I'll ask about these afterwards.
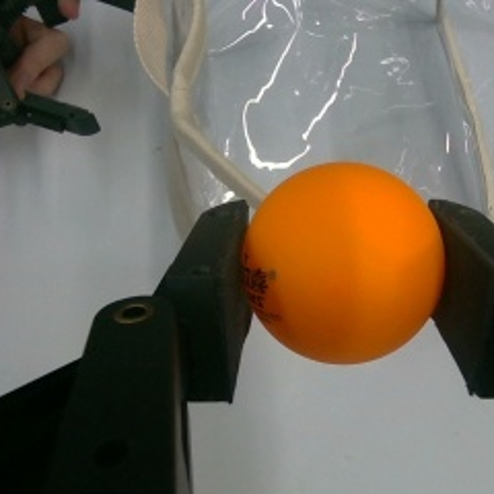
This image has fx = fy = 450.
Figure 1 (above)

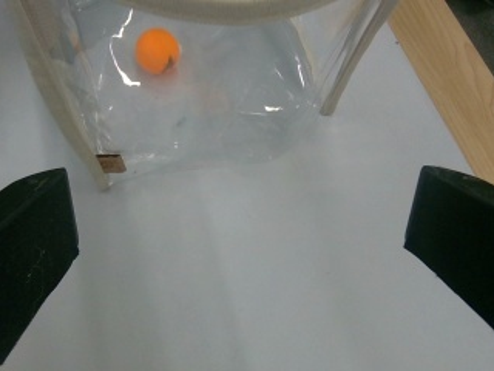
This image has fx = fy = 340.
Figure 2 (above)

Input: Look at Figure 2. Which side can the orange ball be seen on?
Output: left
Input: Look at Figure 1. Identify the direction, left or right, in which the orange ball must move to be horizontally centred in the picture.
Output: left
